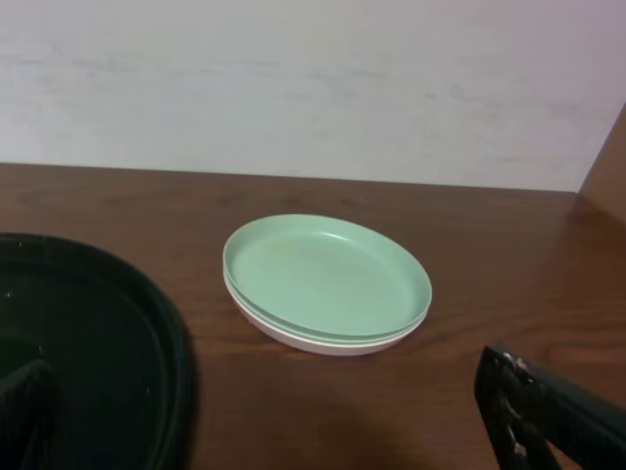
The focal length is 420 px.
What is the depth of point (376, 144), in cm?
60.1
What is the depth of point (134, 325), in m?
0.331
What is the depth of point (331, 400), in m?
0.289
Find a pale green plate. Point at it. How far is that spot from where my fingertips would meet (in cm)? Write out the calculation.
Where the fingertips would meet: at (253, 388), depth ≈ 9.5 cm
Pale green plate: at (320, 274), depth ≈ 40.6 cm
Ahead = object depth - fingertip depth = 40.6 - 9.5 = 31.1 cm
Right of the fingertips ≈ 6.3 cm
Down from the fingertips ≈ 0.5 cm
Total distance = √(ahead² + right² + down²) = √(31.1² + 6.3² + 0.5²) = 31.7 cm
